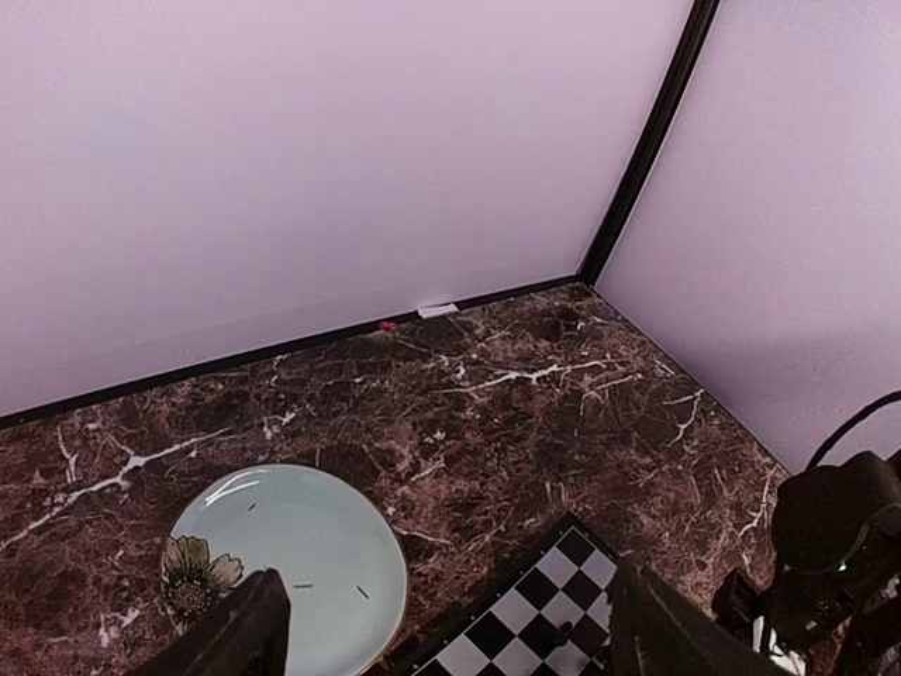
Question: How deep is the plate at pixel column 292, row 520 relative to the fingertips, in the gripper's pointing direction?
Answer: About 22.2 centimetres

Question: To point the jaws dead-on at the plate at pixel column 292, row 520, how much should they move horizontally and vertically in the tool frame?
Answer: Left: 12.8 centimetres and down: 20.7 centimetres

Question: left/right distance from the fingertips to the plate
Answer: Left: 12.8 centimetres

